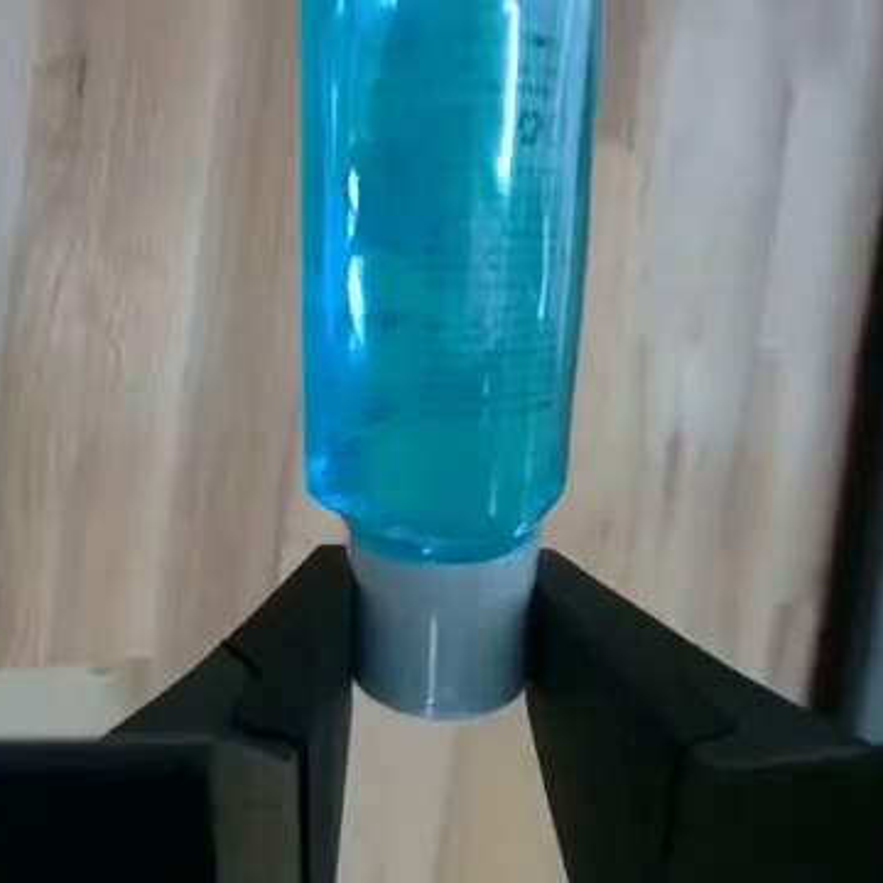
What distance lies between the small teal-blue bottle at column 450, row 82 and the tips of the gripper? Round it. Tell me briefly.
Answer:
I estimate 6cm.
